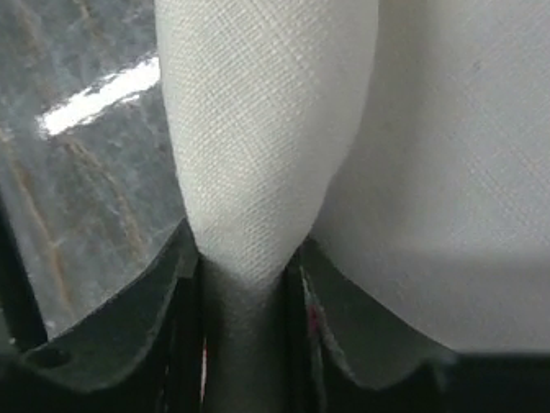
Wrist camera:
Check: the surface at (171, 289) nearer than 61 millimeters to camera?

no

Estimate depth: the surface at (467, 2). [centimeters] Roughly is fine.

12 centimeters

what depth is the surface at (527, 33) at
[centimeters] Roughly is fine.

11 centimeters

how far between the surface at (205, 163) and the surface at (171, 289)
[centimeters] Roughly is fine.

2 centimeters

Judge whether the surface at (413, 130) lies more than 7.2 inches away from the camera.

no

